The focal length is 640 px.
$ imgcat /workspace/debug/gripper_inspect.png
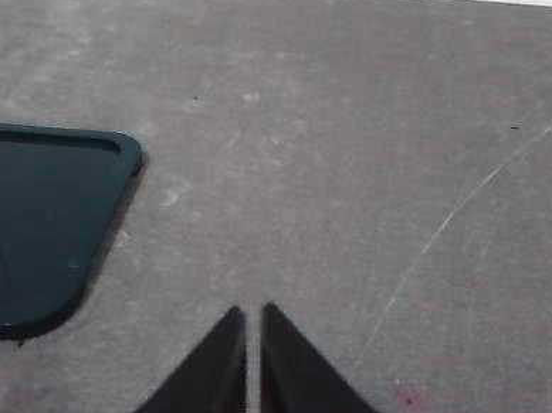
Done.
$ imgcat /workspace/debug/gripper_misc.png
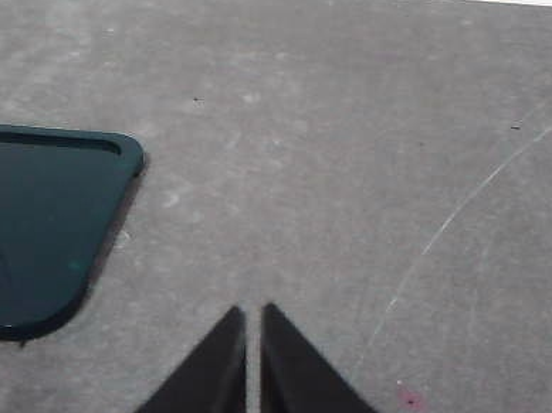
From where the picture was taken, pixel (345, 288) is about 30.6 centimeters away.
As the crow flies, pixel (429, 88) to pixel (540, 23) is 21.6 centimeters.
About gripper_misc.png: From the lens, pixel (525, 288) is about 31.5 centimeters away.
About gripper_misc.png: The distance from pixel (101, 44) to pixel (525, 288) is 37.9 centimeters.
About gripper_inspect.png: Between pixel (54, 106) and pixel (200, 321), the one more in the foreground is pixel (200, 321).
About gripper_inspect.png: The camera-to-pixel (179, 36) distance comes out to 54.7 centimeters.
